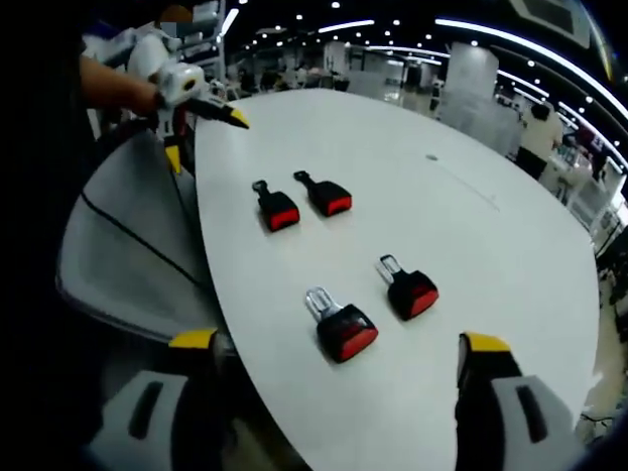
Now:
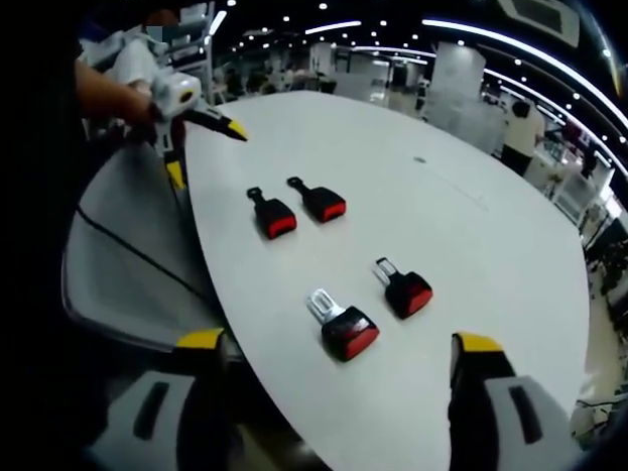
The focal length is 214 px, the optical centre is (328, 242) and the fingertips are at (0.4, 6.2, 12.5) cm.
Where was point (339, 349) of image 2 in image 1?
[335, 350]
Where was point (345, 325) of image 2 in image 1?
[342, 324]
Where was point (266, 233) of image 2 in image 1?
[268, 226]
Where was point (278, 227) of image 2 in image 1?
[281, 220]
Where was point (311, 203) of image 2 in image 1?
[317, 196]
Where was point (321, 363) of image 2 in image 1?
[315, 364]
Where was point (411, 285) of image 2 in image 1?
[416, 285]
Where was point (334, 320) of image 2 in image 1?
[330, 318]
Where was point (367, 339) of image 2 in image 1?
[364, 340]
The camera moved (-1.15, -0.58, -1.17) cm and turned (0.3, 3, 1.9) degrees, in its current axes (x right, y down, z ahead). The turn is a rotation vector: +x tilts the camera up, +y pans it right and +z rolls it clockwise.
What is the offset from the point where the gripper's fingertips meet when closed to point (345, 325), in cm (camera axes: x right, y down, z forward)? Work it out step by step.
In image 1: (342, 324)
Lens distortion: small
Corrected for the turn = (342, 324) rotated by (-0.3, -3, -1.9) degrees = (334, 325)
Shift in x = 334 − 345 = -11 px
Pixels from centre = 334 − 328 = 6 px
Depth = (focal length × move right − pixels from centre × move ahead) ÷ shift = (214 × (-1.15) − 6 × (-1.17)) ÷ (-11) = (-246.1 − (-7.02)) ÷ (-11) = -239.08 ÷ (-11) = 21.7 cm
Right of the camera ≈ 1.8 cm
Down from the camera ≈ 8.9 cm
Offset = (right, down, depth) − fingertips = (1.8, 8.9, 21.7) − (0.4, 6.2, 12.5) = (1.4, 2.7, 9.2) cm
Between the fingers? no
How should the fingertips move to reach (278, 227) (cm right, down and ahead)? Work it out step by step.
In image 1: (281, 220)
Lens distortion: small
Corrected for the turn = (281, 220) rotated by (-0.3, -3, -1.9) degrees = (268, 223)
Shift in x = 268 − 278 = -10 px
Pixels from centre = 268 − 328 = -60 px
Depth = (focal length × move right − pixels from centre × move ahead) ÷ shift = (214 × (-1.15) − (-60) × (-1.17)) ÷ (-10) = (-246.1 − 70.2) ÷ (-10) = -316.3 ÷ (-10) = 31.6 cm
Right of the camera = (x − centre x) × depth ÷ focal length = (278 − 328) × 31.6 ÷ 214 = -7.4 cm
Down from the camera = (y − centre y) × depth ÷ focal length = (227 − 242) × 31.6 ÷ 214 = -2.2 cm
Offset = (right, down, depth) − fingertips = (-7.4, -2.2, 31.6) − (0.4, 6.2, 12.5) = (-7.8, -8.4, 19.1) cm
Between the fingers? no
